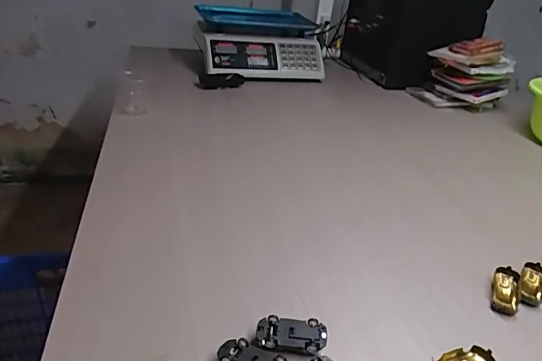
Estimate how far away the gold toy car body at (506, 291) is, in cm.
49.1
